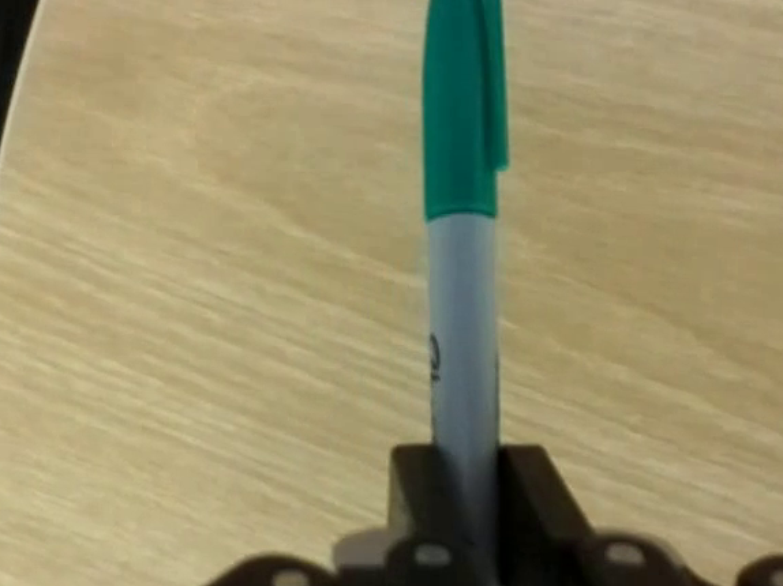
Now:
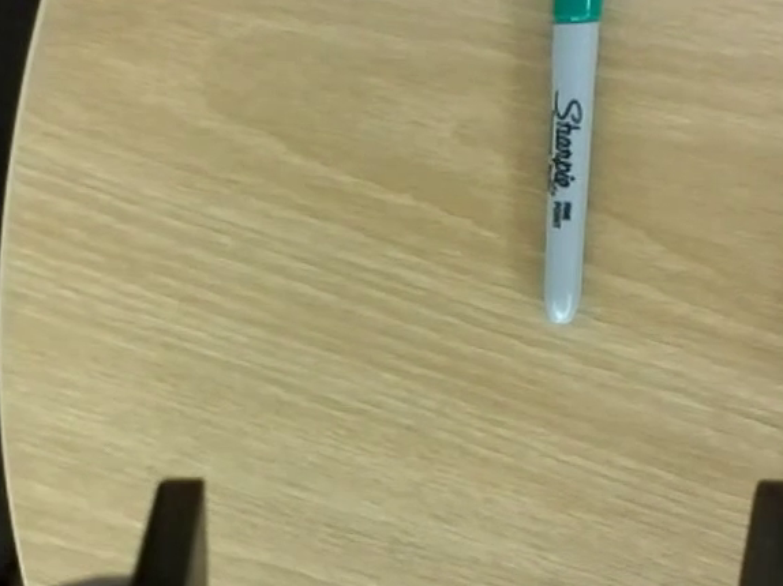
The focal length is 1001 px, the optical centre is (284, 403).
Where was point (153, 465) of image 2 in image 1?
[127, 561]
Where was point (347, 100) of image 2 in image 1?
[354, 167]
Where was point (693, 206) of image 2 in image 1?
[751, 306]
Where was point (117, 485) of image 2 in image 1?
[87, 581]
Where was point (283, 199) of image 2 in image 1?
[279, 274]
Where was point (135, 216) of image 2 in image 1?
[117, 284]
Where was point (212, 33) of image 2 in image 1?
[206, 88]
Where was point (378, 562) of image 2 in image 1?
out of view
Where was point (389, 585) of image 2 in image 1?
out of view
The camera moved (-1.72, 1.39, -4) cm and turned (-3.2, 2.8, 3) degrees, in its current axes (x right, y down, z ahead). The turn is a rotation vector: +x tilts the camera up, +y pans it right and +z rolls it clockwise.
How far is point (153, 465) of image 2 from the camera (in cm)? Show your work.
Match in image 1: (127, 561)
Lens distortion: small
With the camera's turn undone = (127, 561) rotated by (3.2, -2.8, -3) degrees = (85, 515)
Parallax in x = 85 − 153 = -68 px
Pixels from centre = 85 − 284 = -199 px
Depth = (focal length × move right − pixels from centre × move ahead) / parallax = (1001 × (-1.72) − (-199) × (-4)) / (-68) = (-1721.72 − 796) / (-68) = -2517.72 / (-68) = 37.0 cm
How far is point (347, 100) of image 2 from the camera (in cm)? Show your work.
Match in image 1: (354, 167)
Lens distortion: small
With the camera's turn undone = (354, 167) rotated by (3.2, -2.8, -3) degrees = (292, 106)
Parallax in x = 292 − 347 = -55 px
Pixels from centre = 292 − 284 = 8 px
Depth = (focal length × move right − pixels from centre × move ahead) / parallax = (1001 × (-1.72) − 8 × (-4)) / (-55) = (-1721.72 − (-32)) / (-55) = -1689.72 / (-55) = 30.7 cm
